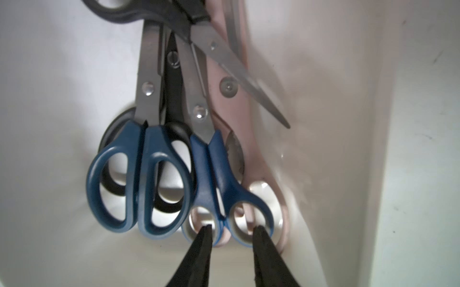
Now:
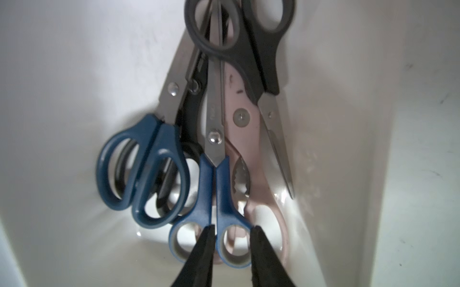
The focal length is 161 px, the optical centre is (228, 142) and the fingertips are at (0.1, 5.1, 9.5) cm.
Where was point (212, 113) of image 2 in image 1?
[195, 87]
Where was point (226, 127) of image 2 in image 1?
[211, 101]
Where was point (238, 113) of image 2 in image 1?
[225, 83]
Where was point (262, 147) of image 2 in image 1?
[253, 116]
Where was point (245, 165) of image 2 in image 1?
[237, 140]
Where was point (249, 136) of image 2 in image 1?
[238, 106]
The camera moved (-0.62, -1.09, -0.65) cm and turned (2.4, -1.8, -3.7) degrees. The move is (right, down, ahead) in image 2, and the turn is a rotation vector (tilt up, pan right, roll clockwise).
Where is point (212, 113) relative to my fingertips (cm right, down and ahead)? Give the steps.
In image 1: (195, 87)
Lens distortion: small, but non-square pixels can throw off triangulation
Depth ≈ 9.5 cm
Right of the camera = (x − centre x) × depth ÷ focal length = (212 − 228) × 9.5 ÷ 161 = -0.9 cm
Down from the camera = (y − centre y) × depth ÷ focal length = (113 − 142) × 9.5 ÷ 161 = -1.7 cm
Offset = (right, down, depth) − fingertips = (-0.9, -1.7, 9.5) − (0.1, 5.1, 9.5) = (-1.0, -6.8, 0.0) cm
Between the fingers? no
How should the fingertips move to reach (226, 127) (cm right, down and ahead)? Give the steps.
In image 1: (211, 101)
Lens distortion: small
With the camera's turn undone = (211, 101) rotated by (-2.4, 1.8, 3.7) degrees = (219, 107)
Parallax in y = 107 − 127 = -20 px
Pixels from centre = 107 − 142 = -35 px
Depth = (focal length × move down − pixels from centre × move ahead) ÷ parallax = (161 × (-1.09) − (-35) × (-0.65)) ÷ (-20) = (-175.49 − 22.75) ÷ (-20) = -198.24 ÷ (-20) = 9.9 cm
Right of the camera = (x − centre x) × depth ÷ focal length = (226 − 228) × 9.9 ÷ 161 = -0.1 cm
Down from the camera = (y − centre y) × depth ÷ focal length = (127 − 142) × 9.9 ÷ 161 = -0.9 cm
Offset = (right, down, depth) − fingertips = (-0.1, -0.9, 9.9) − (0.1, 5.1, 9.5) = (-0.2, -6.0, 0.4) cm
Between the fingers? no
